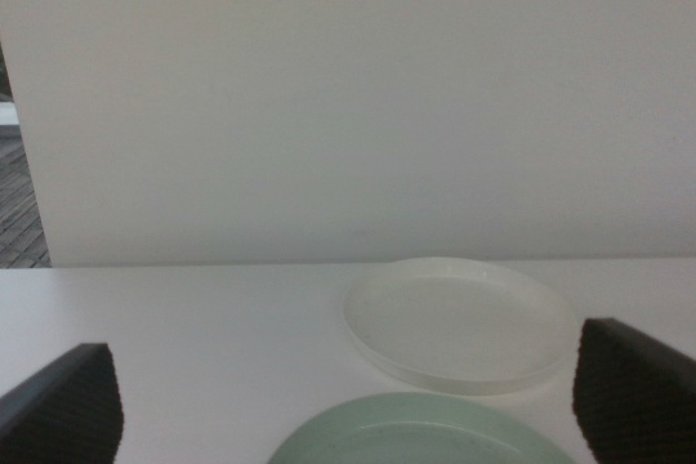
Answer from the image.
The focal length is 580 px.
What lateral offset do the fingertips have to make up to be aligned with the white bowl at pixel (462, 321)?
11.4 centimeters to the right
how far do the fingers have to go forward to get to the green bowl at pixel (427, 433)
about 19.4 centimeters
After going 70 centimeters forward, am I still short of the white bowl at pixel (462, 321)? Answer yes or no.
no
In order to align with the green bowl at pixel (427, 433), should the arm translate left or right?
right
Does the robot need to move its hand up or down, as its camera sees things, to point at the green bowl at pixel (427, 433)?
down
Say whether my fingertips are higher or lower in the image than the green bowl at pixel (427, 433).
higher
